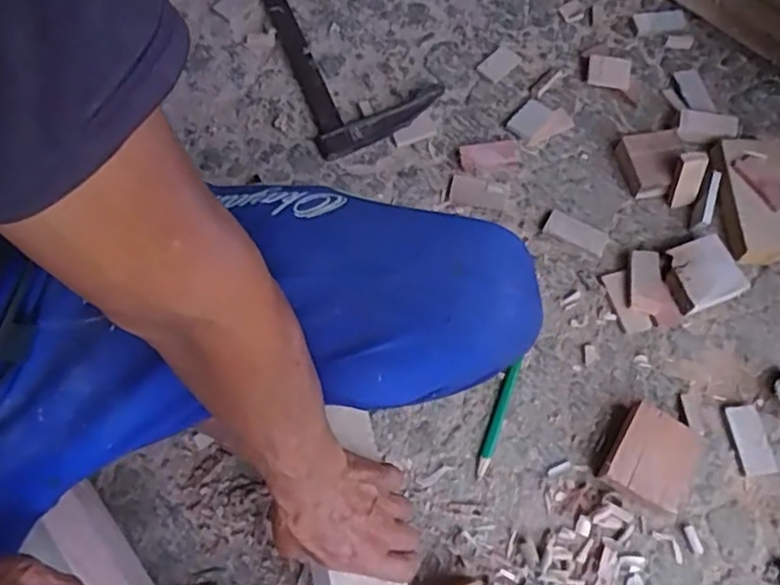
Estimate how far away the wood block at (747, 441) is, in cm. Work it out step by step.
Endpoints: (738, 405), (762, 475)
Actual span ≈ 7.9 cm
Span in the image = sqrt((762 - 738)^2 + (475 - 405)^2) = 74 px
Focal length ≈ 650 px
Depth = focal length * actual span / span in the image = 650 * 7.9 / 74 = 69.4 cm
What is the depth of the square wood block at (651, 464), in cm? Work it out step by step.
Endpoints: (673, 417), (632, 499)
Actual span ≈ 9.2 cm
Span in the image = sqrt((673 - 632)^2 + (499 - 417)^2) = 92 px
Depth = focal length * actual span / span in the image = 650 * 9.2 / 92 = 65.0 cm
